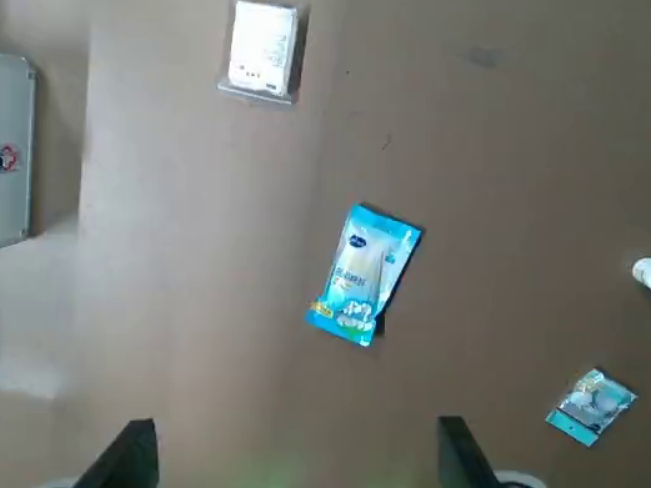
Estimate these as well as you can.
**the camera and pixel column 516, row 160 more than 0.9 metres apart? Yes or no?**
No

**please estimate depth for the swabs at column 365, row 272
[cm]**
64

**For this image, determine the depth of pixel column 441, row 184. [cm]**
61

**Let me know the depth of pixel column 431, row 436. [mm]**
690

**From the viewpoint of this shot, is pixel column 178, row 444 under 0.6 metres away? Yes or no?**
No

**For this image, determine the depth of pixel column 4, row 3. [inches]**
24

